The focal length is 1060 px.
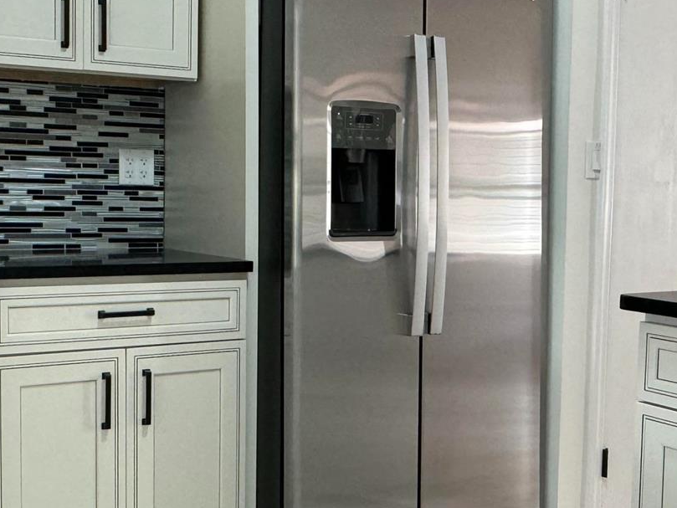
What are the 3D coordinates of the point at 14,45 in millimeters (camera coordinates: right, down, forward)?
(-858, -553, 2858)

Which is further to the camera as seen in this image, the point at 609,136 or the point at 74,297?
the point at 609,136

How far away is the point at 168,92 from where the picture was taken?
135 inches

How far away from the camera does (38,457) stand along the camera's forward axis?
106 inches

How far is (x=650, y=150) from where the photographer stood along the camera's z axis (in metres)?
3.34

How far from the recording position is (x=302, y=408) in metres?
2.85

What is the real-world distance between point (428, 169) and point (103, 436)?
112cm

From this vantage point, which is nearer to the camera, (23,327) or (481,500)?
(23,327)

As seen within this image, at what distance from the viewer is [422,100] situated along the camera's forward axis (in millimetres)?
2902

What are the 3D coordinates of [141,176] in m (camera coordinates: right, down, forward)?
(-0.63, -0.25, 3.45)

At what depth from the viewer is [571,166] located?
3.22 m

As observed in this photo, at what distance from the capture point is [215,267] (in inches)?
113

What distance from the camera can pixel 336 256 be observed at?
2853mm

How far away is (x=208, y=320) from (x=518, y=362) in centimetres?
96

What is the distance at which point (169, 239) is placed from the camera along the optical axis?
3.44m

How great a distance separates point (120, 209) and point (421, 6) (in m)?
1.18

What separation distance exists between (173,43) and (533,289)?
1287 mm

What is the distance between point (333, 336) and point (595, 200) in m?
0.98

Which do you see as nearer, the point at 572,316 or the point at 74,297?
the point at 74,297

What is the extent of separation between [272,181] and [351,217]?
24 cm

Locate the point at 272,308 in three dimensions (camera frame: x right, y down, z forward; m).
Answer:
(-0.18, 0.15, 2.93)
